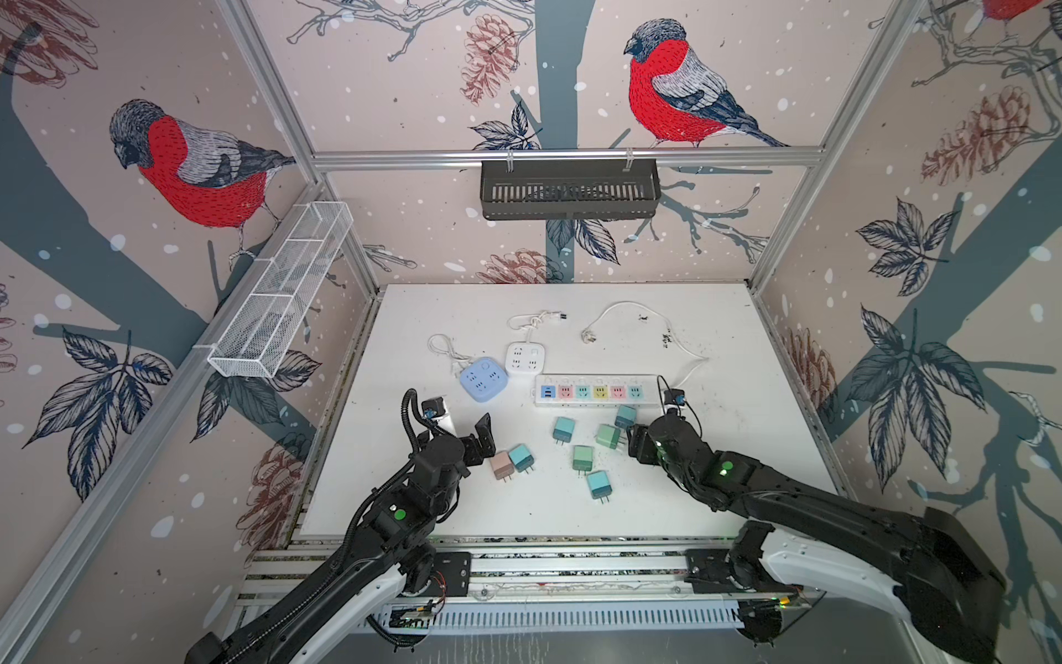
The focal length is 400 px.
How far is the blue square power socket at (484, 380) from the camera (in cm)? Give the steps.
Real span ≈ 10.4 cm
Endpoints: (468, 395), (499, 365)
Span in the image = √((499 − 468)² + (395 − 365)²) = 43 px
Depth = focal length × real span ÷ span in the image = 400 × 10.4 ÷ 43 = 96.7 cm
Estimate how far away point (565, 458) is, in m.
0.89
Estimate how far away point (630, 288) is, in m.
1.26
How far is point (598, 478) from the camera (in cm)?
85.0
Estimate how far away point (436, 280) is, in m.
1.27
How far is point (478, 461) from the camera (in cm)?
73.0
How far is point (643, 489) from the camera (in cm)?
84.3
